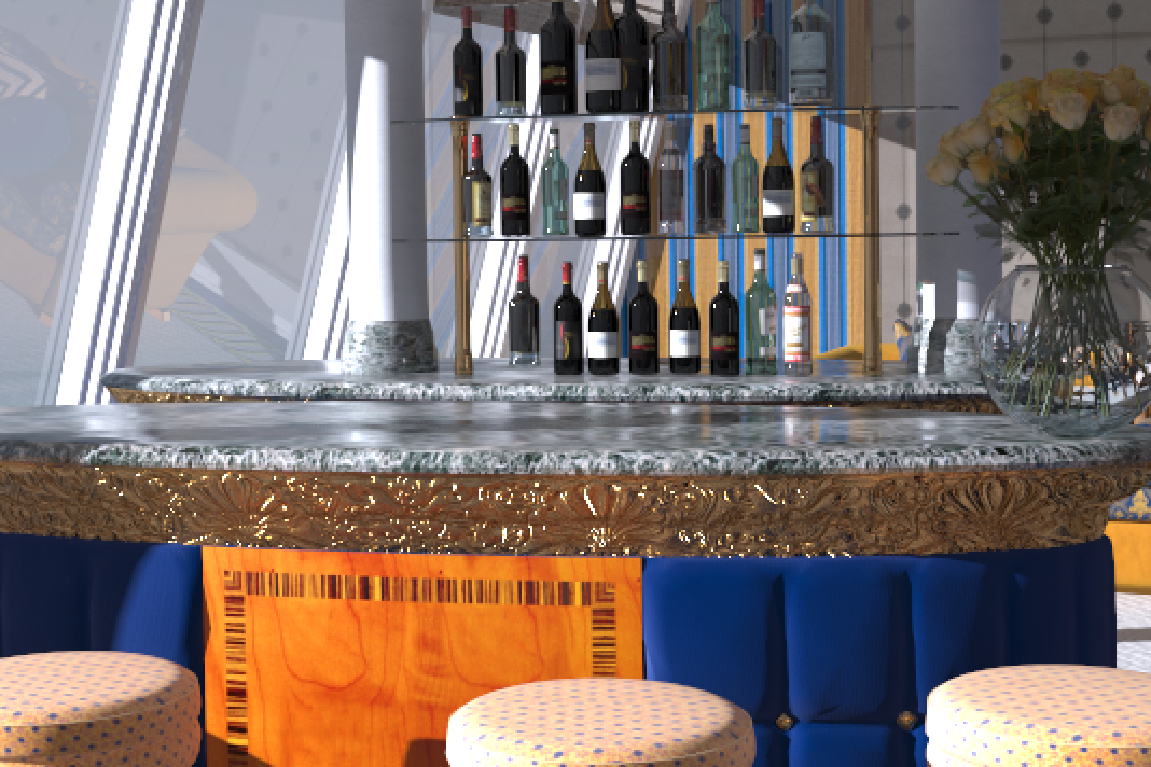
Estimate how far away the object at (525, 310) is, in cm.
413.8
